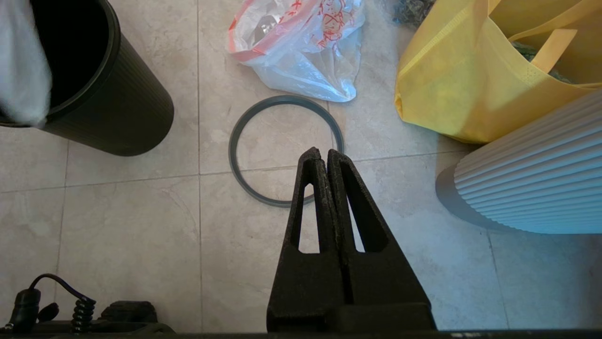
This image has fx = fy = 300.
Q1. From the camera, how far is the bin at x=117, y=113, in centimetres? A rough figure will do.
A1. 51cm

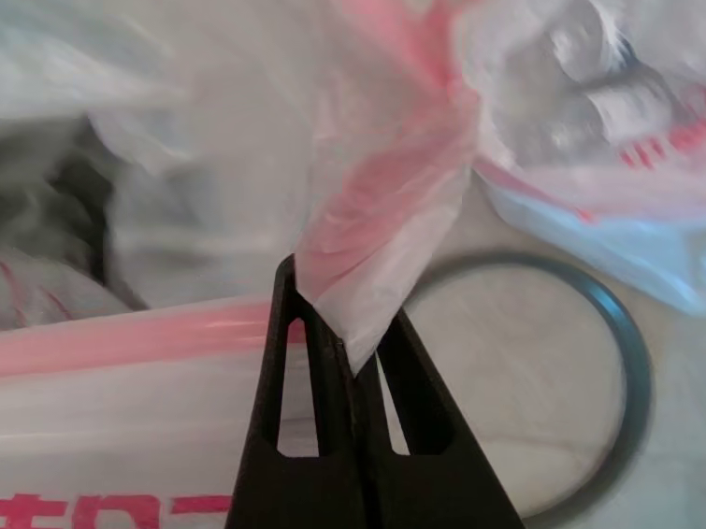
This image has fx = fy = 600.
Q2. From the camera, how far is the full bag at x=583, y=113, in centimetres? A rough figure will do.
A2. 44cm

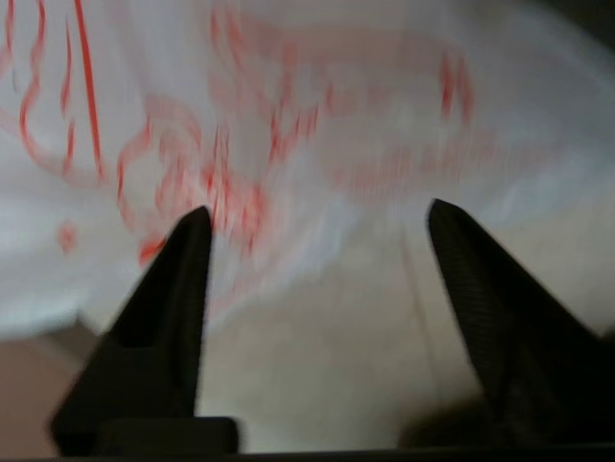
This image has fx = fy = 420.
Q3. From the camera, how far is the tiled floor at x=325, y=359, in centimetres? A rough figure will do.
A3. 44cm

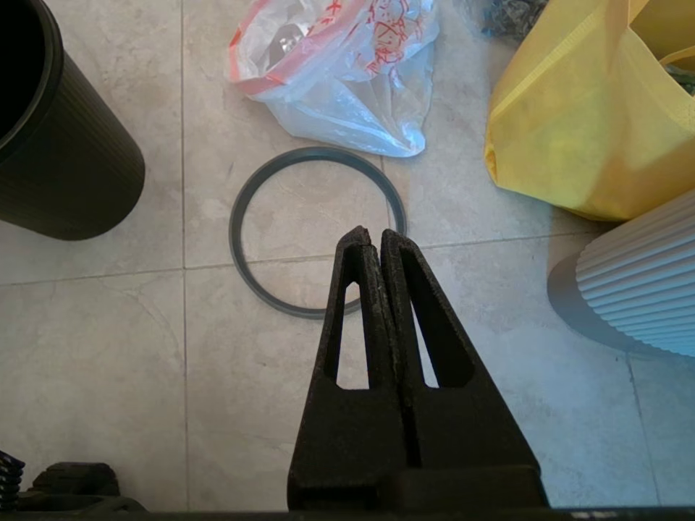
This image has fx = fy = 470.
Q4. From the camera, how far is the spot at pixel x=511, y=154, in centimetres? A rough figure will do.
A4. 63cm

